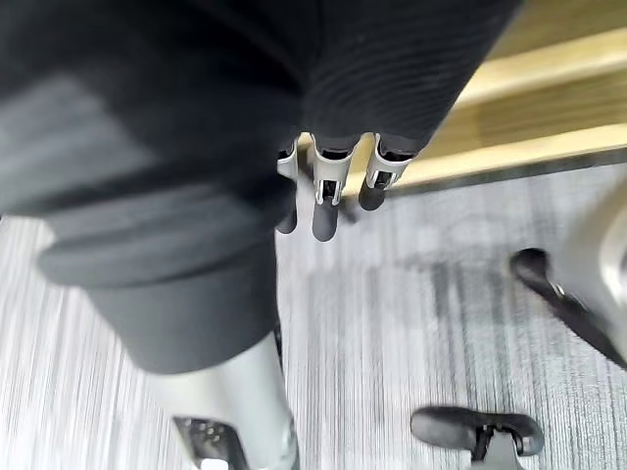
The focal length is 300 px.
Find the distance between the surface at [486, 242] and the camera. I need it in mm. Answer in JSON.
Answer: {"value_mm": 530}
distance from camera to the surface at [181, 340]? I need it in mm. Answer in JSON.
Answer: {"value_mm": 57}
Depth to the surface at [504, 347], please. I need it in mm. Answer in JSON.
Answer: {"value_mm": 493}
